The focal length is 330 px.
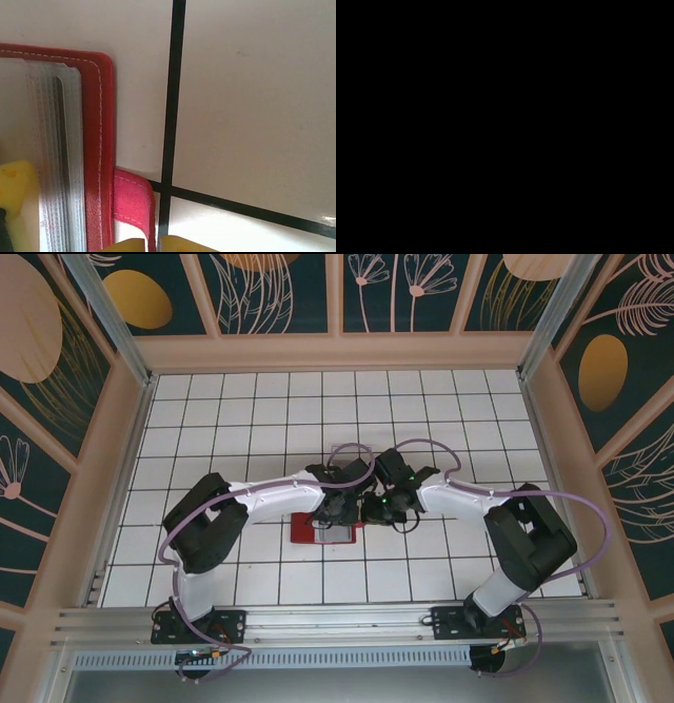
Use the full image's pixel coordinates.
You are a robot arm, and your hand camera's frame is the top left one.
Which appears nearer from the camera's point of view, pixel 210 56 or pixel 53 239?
pixel 210 56

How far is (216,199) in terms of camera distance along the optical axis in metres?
0.107

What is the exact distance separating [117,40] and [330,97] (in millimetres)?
63

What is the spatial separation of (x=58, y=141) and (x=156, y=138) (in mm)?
34

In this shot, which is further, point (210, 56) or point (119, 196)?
point (119, 196)

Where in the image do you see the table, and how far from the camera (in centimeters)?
[277,56], 8.8 centimeters

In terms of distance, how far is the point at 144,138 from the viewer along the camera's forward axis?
11.0 cm

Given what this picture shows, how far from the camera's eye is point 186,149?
106 mm

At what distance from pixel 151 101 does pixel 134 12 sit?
28 millimetres

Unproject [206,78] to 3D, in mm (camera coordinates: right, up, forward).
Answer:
(11, 14, 97)

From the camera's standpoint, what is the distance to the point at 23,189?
0.089 meters

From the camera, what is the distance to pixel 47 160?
4.42 inches

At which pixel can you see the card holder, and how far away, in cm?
(101, 139), 11.2 cm

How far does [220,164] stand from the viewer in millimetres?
103

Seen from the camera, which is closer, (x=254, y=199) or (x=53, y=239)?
(x=254, y=199)

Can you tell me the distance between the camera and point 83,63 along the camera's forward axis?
0.350ft

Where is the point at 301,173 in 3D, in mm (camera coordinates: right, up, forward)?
(38, -14, 95)

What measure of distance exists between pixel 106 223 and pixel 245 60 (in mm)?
77

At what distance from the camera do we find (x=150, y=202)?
0.114 meters
